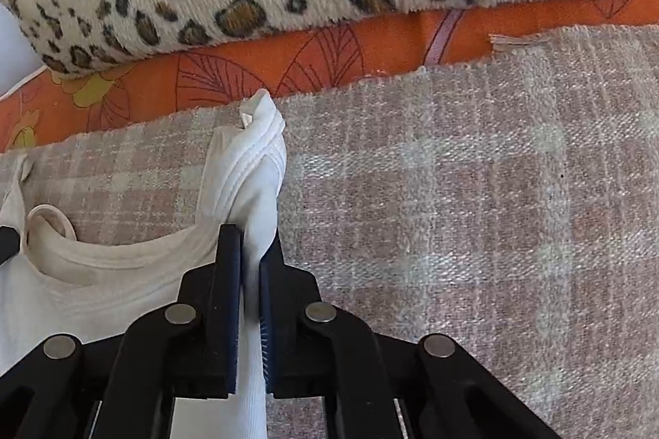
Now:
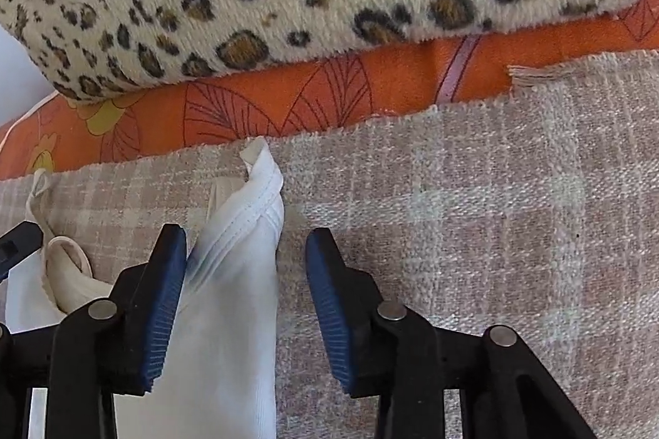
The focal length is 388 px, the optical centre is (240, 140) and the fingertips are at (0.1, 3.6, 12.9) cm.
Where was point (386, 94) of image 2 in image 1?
[377, 59]
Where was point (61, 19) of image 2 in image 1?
out of view
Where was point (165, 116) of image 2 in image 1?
[156, 85]
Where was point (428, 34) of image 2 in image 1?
[417, 4]
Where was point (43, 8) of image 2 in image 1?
out of view
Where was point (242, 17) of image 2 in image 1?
out of view
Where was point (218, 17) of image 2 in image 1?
out of view
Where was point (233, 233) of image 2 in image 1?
[238, 173]
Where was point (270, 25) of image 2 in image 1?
out of view
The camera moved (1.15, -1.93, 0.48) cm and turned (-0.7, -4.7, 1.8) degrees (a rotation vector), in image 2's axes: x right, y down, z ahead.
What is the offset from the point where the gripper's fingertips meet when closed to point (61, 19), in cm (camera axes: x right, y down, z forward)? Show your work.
In image 1: out of view, so can't triangulate
Depth by eye ≈ 20.4 cm
Right of the camera ≈ -10.6 cm
Down from the camera ≈ -7.1 cm
From the fingertips = (right, down, depth) - fingertips = (-10.6, -7.1, 20.4) - (0.1, 3.6, 12.9) = (-10.7, -10.7, 7.5) cm
Would the fingertips close on that exact spot? no
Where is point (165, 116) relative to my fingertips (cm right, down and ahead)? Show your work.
In image 1: (156, 85)
Lens distortion: small
With the camera's turn undone = (156, 85) rotated by (0.7, 4.7, -1.8) degrees = (187, 83)
Parallax in y = 83 - 116 = -33 px
Pixels from centre = 83 - 140 = -57 px
Depth = (focal length · move down - pixels from centre · move ahead) / parallax = (388 · (-1.93) - (-57) · 0.48) / (-33) = (-748.84 - (-27.36)) / (-33) = -721.48 / (-33) = 21.9 cm
Right of the camera = (x - centre x) · depth / focal length = (165 - 240) · 21.9 / 388 = -4.2 cm
Down from the camera = (y - centre y) · depth / focal length = (116 - 140) · 21.9 / 388 = -1.4 cm
From the fingertips = (right, down, depth) - fingertips = (-4.2, -1.4, 21.9) - (0.1, 3.6, 12.9) = (-4.3, -5.0, 9.0) cm
Would the fingertips close on that exact spot? no
